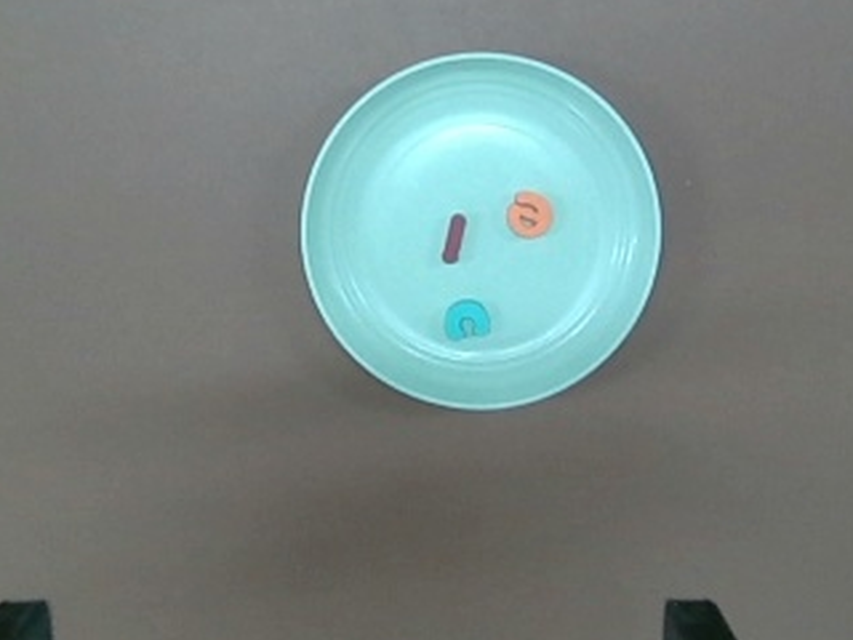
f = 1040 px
**Question:** Robot, how far up or down in your own frame do you need to shift to line up with the green plate seen at [366, 156]?
**Answer:** 6.8 centimeters up

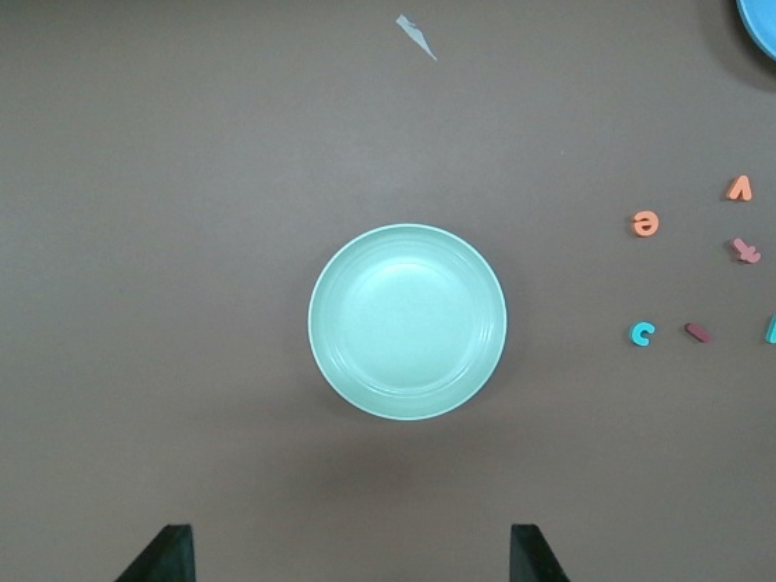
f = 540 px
**Question:** Robot, how far up or down in your own frame do you need to shift to line up with the green plate seen at [407, 320]?
**Answer:** 4.2 centimeters up

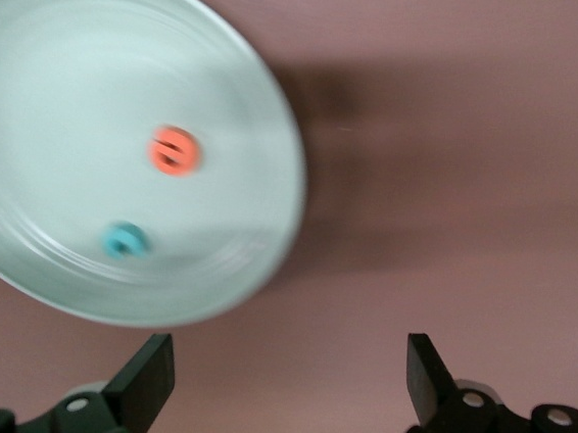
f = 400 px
**Question:** Robot, how far up or down in your own frame do you need to shift to line up with the green plate seen at [263, 107]?
**Answer:** 10.1 centimeters up

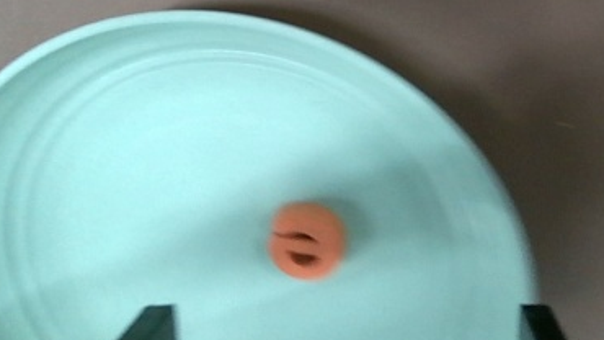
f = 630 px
**Question:** Robot, how far up or down in your own frame do you need to shift to line up with the green plate seen at [59, 177]?
**Answer:** 2.6 centimeters up

